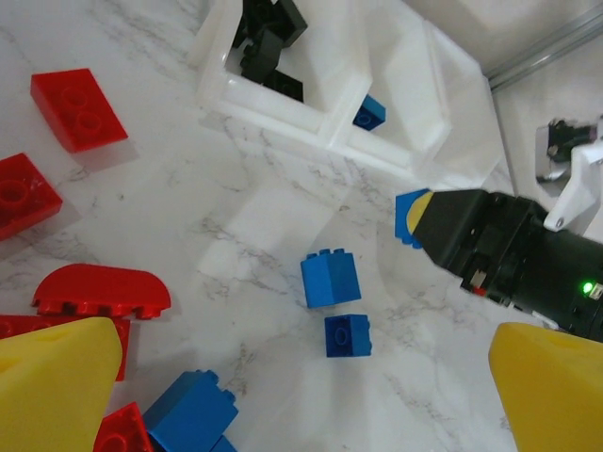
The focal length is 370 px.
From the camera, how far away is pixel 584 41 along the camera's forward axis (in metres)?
0.642

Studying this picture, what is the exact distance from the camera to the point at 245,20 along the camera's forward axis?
0.319 m

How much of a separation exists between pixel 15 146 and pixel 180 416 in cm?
17.6

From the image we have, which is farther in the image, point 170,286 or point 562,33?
point 562,33

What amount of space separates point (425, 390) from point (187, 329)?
24.7cm

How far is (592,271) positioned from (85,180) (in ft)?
0.971

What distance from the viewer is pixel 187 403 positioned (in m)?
0.193

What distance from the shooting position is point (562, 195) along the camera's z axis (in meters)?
0.223

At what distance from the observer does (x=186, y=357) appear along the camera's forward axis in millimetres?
231

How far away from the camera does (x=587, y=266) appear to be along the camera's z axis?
0.200 m

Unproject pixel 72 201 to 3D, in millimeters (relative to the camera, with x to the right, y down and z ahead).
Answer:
(-135, -14, 217)

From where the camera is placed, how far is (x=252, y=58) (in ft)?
1.011

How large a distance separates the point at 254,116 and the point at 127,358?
0.186m

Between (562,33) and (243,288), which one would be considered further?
(562,33)

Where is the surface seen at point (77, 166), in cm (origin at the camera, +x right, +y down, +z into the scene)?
(-13.6, -3.6, 22.4)

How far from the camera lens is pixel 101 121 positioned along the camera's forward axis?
21.8 cm

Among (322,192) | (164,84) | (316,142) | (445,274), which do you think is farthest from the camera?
(445,274)

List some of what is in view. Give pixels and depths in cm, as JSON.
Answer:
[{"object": "legos", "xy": [330, 278], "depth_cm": 28.1}]
